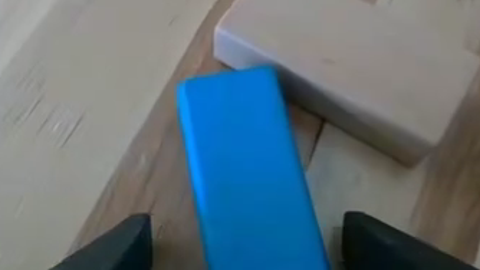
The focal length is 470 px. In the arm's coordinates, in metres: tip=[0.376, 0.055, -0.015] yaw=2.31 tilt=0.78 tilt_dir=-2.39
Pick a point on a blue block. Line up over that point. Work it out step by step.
Blue block: pixel (260, 239)
Spot straight below the gripper: (254, 237)
Error right in the picture ≈ -0.001 m
Error up in the picture ≈ -0.004 m
Picture right, in the arm's axes = (cos(yaw), sin(yaw)) = (cos(2.31), sin(2.31)) = (-0.674, 0.739)
Picture up, in the arm's axes = (-sin(yaw), cos(yaw)) = (-0.739, -0.674)
Move = error right × picture right + error up × picture up = -0.001 × (-0.674, 0.739) + (-0.004) × (-0.739, -0.674) = (0.004, 0.002) m
Goal = tip + move = (0.376, 0.055) + (0.004, 0.002) = (0.380, 0.057) m
Length of the move = √(0.004² + 0.002²) = 0.004 m
Already lined up (within 0.02 m)? 0.004 < 0.02, so yes
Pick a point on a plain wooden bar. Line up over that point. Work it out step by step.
Plain wooden bar: pixel (345, 75)
Spot straight below the gripper: (254, 237)
Error right in the picture ≈ 0.022 m
Error up in the picture ≈ 0.038 m
Picture right, in the arm's axes = (cos(yaw), sin(yaw)) = (cos(2.31), sin(2.31)) = (-0.674, 0.739)
Picture up, in the arm's axes = (-sin(yaw), cos(yaw)) = (-0.739, -0.674)
Move = error right × picture right + error up × picture up = 0.022 × (-0.674, 0.739) + 0.038 × (-0.739, -0.674) = (-0.043, -0.009) m
Goal = tip + move = (0.376, 0.055) + (-0.043, -0.009) = (0.333, 0.046) m
Length of the move = √((-0.043)² + (-0.009)²) = 0.044 m
Already lined up (within 0.02 m)? 0.044 ≥ 0.02, so no
